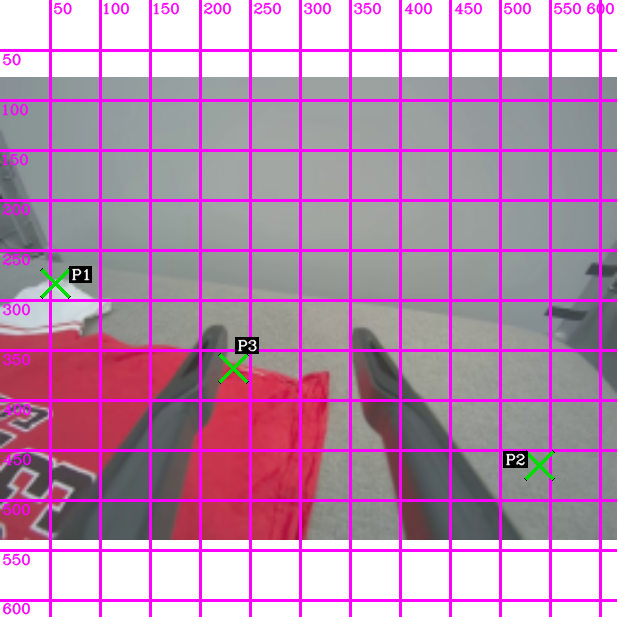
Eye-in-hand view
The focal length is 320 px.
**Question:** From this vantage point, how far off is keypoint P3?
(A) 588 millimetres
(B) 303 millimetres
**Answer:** B

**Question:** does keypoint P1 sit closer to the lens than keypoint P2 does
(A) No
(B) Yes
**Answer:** A

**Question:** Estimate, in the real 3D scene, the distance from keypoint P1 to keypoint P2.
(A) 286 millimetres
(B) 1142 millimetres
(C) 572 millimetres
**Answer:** C

